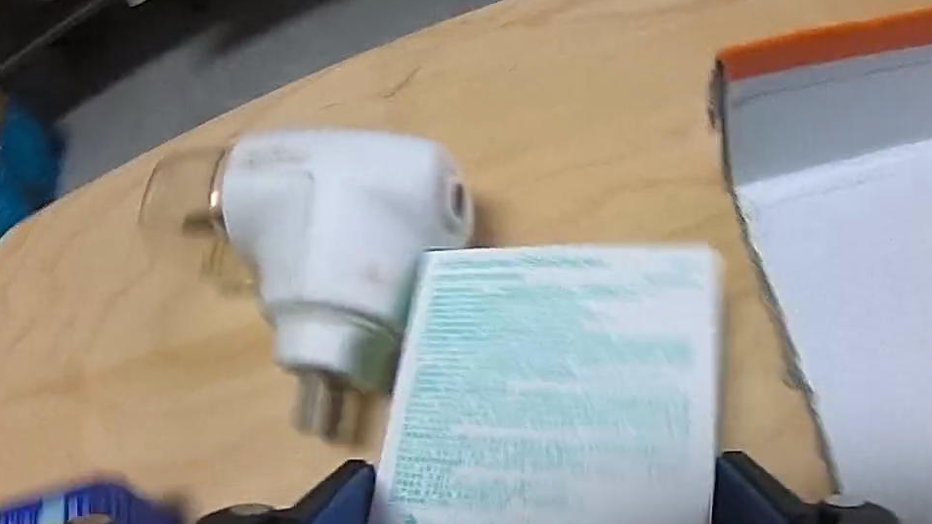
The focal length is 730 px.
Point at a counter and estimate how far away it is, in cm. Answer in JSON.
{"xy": [585, 83], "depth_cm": 23.8}
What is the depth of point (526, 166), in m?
0.225
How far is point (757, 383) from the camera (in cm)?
17.1
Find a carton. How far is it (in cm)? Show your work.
Position in the image: (548, 455)
Endpoints: (381, 457), (715, 464)
Size in pixels = sqrt((715 - 381)^2 + (464 - 457)^2) = 334 px
True size: about 5.7 cm
Depth = focal length * true size / size in pixels = 730 * 5.7 / 334 = 12.5 cm
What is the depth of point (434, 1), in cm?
95.1
